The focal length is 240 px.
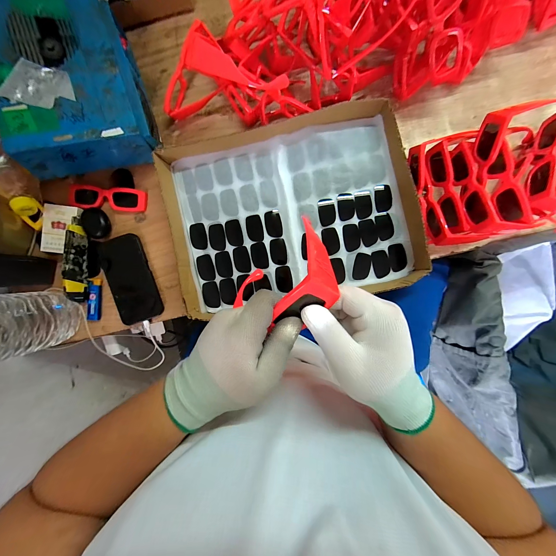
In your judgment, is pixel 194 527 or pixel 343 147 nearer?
pixel 194 527

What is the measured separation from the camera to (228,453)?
0.728 ft

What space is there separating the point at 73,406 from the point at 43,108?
24.19 inches

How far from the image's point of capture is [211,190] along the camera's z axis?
1.475ft

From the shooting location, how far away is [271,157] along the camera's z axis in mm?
442

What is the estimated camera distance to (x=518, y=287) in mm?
646

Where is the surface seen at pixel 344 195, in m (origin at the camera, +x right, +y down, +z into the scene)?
(0.123, -0.154, 0.443)

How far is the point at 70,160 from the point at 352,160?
467 millimetres

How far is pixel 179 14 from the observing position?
1.495 ft

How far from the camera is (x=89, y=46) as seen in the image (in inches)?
14.31

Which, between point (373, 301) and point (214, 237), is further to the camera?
point (214, 237)

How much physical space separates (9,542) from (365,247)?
0.520m

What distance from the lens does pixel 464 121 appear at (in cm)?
44.1

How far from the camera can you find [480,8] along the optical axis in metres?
0.337

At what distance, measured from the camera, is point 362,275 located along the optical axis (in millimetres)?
439

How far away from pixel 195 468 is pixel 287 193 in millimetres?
406

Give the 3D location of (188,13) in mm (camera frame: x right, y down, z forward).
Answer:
(-170, -505, 457)

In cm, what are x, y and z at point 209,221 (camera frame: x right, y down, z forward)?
(-12.9, -10.5, 44.9)

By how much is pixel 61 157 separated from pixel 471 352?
2.718ft

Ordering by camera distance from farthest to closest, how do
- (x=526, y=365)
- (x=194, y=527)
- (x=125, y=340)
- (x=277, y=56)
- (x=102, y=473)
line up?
(x=526, y=365) > (x=125, y=340) > (x=277, y=56) > (x=102, y=473) > (x=194, y=527)

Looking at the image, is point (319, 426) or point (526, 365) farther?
point (526, 365)

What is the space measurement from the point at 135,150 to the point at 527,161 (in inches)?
25.90

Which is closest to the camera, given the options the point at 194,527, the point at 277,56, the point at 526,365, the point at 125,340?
the point at 194,527
